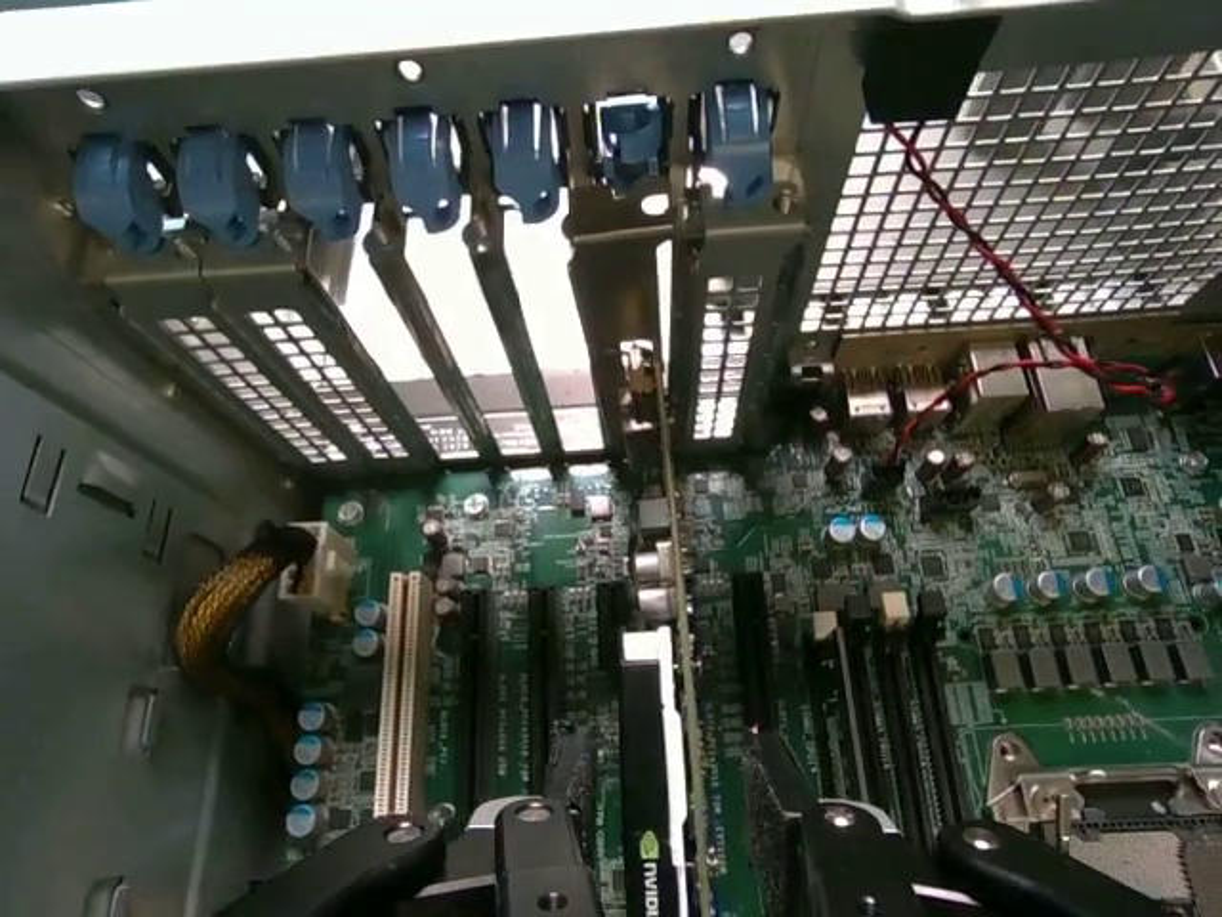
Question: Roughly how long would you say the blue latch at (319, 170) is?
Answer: 2.1 centimeters

